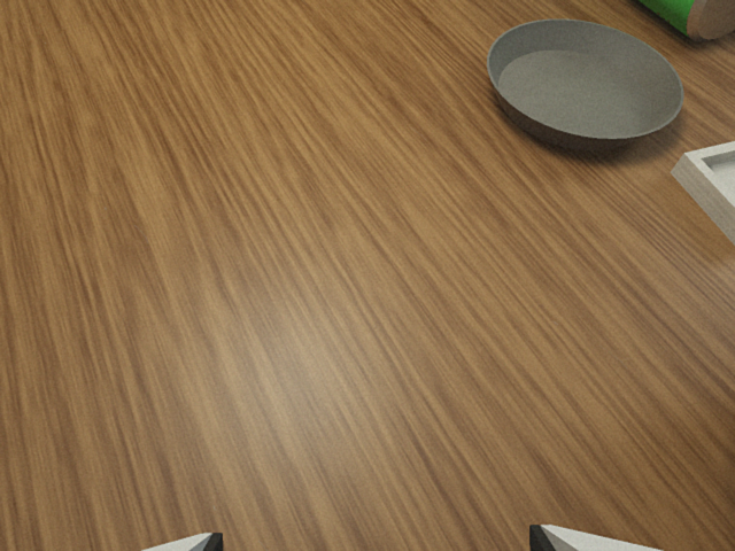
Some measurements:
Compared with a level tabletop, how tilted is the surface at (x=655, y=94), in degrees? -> ~56 deg.
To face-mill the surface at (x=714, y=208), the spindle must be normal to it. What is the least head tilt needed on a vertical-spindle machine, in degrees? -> ~90 deg.
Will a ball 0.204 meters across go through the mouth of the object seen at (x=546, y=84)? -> No.
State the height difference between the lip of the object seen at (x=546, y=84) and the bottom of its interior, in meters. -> ~0.015 meters.
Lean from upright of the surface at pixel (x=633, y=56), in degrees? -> ~31 deg.
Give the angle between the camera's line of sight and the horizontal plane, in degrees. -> ~56 deg.
